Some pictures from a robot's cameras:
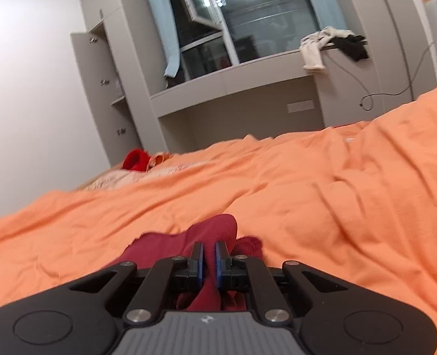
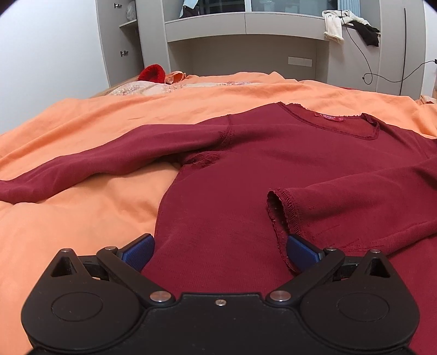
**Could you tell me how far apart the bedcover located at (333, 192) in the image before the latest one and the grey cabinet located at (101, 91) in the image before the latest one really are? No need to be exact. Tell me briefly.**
roughly 2.5 m

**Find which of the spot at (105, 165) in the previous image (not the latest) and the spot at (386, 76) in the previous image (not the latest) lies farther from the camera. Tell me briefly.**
My answer is the spot at (105, 165) in the previous image (not the latest).

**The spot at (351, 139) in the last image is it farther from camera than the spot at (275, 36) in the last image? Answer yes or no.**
no

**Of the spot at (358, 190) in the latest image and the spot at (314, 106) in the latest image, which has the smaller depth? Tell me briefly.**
The spot at (358, 190) in the latest image, by the look of it.

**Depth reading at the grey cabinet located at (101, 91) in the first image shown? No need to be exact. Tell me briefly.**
It's roughly 2.1 m from the lens.

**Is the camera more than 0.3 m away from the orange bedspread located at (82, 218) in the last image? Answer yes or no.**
no

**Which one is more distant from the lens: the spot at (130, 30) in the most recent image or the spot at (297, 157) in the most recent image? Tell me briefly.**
The spot at (130, 30) in the most recent image is farther.

